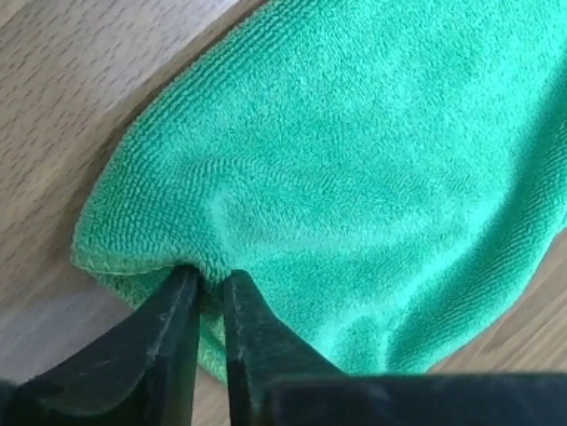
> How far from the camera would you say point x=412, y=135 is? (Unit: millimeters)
172 mm
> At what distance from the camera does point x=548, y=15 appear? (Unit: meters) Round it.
0.18 m
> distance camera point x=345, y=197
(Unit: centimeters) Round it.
17 cm
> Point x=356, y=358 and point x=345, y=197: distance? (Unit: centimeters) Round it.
6 cm
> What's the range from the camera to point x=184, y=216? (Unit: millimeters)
140 mm
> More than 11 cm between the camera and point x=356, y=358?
yes
